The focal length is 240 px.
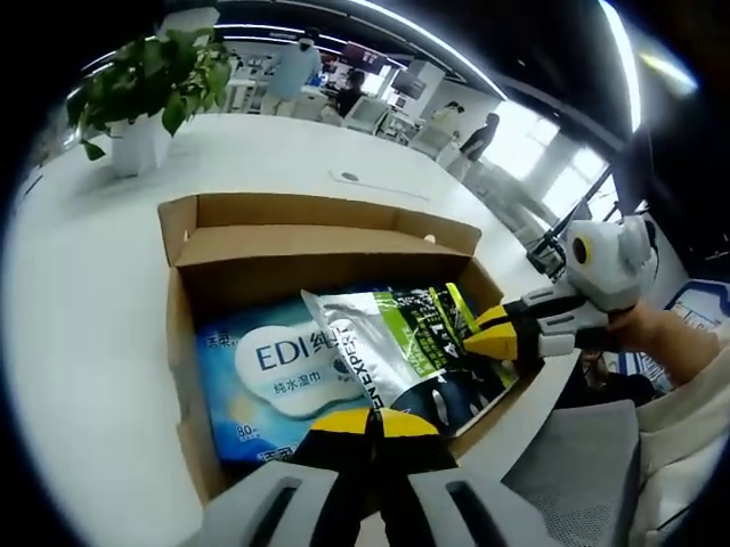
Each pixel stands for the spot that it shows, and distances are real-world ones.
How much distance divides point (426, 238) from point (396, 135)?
3168 millimetres

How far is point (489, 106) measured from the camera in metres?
3.485

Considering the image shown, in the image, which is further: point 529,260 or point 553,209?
point 553,209

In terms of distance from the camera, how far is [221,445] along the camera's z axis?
0.100 meters

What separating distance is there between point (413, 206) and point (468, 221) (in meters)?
0.212

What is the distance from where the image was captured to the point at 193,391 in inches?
3.68

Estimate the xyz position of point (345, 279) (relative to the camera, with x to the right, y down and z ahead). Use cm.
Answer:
(-2.6, -1.5, 19.6)

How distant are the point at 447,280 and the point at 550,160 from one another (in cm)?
486.3

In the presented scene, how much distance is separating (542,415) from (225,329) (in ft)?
1.402

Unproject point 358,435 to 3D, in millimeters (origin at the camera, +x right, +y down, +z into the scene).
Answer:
(-6, 50, 76)

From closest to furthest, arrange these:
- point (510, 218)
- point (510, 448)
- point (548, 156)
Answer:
point (510, 448)
point (510, 218)
point (548, 156)

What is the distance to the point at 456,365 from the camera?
0.176 meters

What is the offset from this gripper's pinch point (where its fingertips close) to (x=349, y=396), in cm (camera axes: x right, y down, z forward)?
(-1.6, 1.7, 3.1)

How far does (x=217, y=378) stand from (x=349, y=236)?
7.46 inches

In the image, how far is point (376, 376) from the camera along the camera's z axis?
0.135 m

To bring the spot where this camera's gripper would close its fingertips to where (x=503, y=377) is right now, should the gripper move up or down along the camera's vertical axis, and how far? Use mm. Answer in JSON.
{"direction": "down", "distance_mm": 24}

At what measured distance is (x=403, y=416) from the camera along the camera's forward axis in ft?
0.314

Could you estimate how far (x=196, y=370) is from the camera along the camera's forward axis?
4.44 inches

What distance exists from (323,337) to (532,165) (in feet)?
16.411

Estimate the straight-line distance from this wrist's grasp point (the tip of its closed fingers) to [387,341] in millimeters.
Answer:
42

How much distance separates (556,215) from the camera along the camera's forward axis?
10.417 feet

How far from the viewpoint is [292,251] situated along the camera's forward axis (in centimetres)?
15.8

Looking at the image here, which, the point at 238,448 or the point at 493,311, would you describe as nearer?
the point at 238,448

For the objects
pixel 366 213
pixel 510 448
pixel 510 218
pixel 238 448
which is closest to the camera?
pixel 238 448

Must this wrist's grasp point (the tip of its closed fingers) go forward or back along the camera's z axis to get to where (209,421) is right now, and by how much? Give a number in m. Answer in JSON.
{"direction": "back", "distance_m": 0.020}

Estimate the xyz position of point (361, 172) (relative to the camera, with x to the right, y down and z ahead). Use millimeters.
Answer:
(-38, -310, 537)
